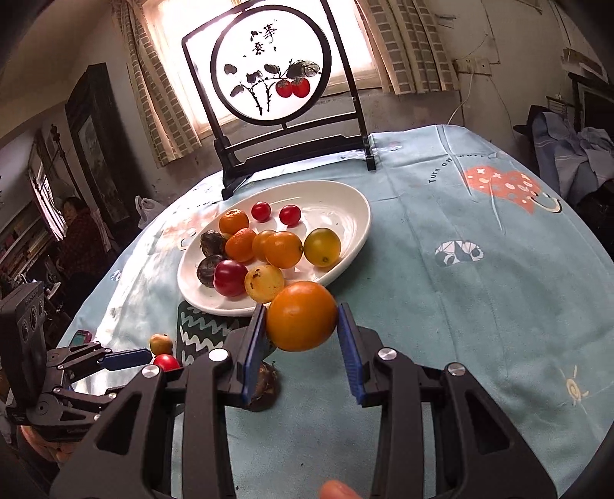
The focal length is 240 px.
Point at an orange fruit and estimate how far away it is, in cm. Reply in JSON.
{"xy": [301, 316], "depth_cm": 10.5}
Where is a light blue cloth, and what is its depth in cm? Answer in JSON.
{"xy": [465, 271], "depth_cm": 17.0}
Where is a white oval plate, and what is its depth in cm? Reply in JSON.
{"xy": [333, 205], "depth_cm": 33.0}
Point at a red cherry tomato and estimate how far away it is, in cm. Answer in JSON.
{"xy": [261, 210], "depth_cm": 35.4}
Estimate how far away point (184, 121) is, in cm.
102.3
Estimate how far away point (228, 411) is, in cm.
15.1
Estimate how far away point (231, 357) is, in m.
0.074
